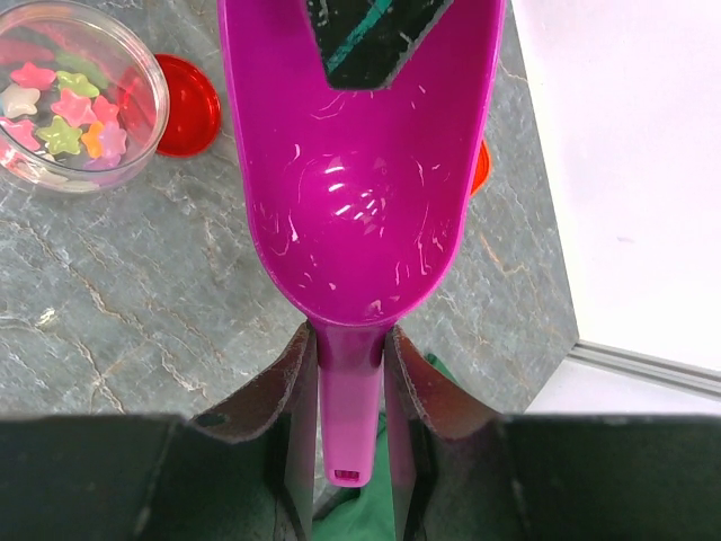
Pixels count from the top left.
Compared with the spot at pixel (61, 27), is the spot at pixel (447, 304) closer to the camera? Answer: no
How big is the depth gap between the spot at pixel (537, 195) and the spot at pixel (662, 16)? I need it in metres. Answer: The spot at pixel (537, 195) sits 0.156 m further back.
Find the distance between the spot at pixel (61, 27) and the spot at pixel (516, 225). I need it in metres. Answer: 0.521 m
